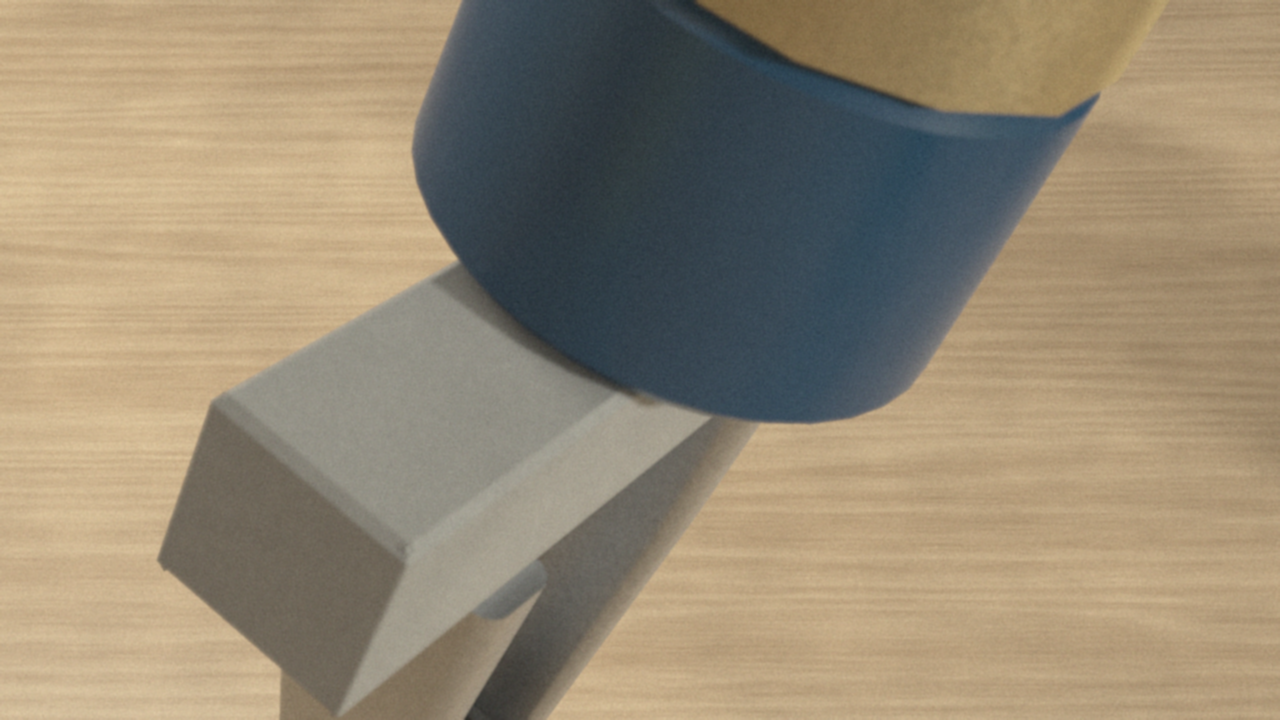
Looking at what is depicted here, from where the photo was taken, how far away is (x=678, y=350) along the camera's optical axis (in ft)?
0.674

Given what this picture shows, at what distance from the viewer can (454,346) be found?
8.18 inches

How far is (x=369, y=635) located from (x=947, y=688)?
0.934ft

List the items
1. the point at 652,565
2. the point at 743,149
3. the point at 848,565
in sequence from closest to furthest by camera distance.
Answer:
the point at 743,149 → the point at 652,565 → the point at 848,565

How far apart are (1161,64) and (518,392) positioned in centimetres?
46.4

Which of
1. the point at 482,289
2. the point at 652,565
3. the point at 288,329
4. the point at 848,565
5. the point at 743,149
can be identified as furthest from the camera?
the point at 288,329

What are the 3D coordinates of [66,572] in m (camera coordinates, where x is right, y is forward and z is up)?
(-0.140, 0.484, -0.052)

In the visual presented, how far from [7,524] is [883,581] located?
218 millimetres

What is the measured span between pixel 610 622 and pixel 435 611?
0.320ft

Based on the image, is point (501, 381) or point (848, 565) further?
point (848, 565)

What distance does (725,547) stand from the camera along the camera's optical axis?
48.5cm

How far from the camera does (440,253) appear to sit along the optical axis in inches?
22.28

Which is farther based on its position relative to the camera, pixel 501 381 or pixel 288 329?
pixel 288 329

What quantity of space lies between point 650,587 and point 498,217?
279 millimetres

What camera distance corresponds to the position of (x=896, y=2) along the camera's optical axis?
0.587 feet

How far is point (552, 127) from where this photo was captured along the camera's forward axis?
7.83 inches

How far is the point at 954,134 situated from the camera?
19.0cm

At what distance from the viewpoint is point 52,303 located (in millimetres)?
554

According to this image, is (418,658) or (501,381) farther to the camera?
(418,658)

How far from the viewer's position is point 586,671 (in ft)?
1.507

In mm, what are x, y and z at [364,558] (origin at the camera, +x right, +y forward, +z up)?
(-26, 187, -19)

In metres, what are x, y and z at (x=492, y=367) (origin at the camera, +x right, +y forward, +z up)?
(-0.015, 0.208, -0.001)
